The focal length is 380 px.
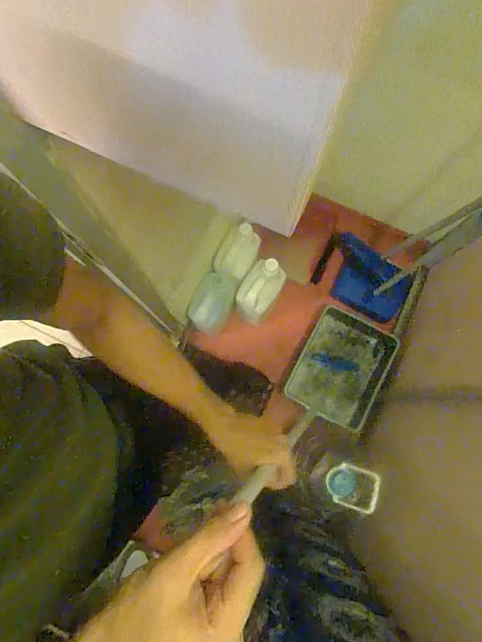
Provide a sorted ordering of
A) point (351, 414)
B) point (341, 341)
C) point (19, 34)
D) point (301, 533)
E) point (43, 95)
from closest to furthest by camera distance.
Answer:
1. point (19, 34)
2. point (43, 95)
3. point (301, 533)
4. point (351, 414)
5. point (341, 341)

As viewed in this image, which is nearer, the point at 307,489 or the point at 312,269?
the point at 307,489

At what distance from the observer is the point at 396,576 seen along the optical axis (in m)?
0.858

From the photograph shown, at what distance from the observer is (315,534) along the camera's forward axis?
0.985 metres

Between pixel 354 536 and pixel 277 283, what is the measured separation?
0.833 m

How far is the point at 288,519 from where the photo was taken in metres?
1.026

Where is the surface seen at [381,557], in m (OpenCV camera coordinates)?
(0.333, 0.561, 0.904)

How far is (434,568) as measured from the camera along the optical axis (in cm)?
85.4

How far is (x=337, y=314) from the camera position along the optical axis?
5.234 ft

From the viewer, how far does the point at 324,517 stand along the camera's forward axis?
1.016 metres

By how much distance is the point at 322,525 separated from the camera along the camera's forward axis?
39.37 inches

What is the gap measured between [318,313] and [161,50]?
1.475m

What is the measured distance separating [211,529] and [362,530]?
887 millimetres

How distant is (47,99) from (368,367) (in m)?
1.388

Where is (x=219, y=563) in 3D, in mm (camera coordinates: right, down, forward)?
(-15, 170, 268)

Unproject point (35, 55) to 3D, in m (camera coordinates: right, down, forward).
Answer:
(-0.137, -0.177, 0.254)

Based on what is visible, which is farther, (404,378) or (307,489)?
(404,378)

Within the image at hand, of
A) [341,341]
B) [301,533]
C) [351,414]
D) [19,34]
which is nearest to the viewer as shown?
[19,34]

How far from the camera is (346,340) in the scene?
1.563 metres

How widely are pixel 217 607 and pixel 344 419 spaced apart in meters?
1.219

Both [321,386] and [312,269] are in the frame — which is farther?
[312,269]

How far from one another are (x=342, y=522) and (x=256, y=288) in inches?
28.49

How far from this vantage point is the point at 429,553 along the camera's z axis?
2.915 ft
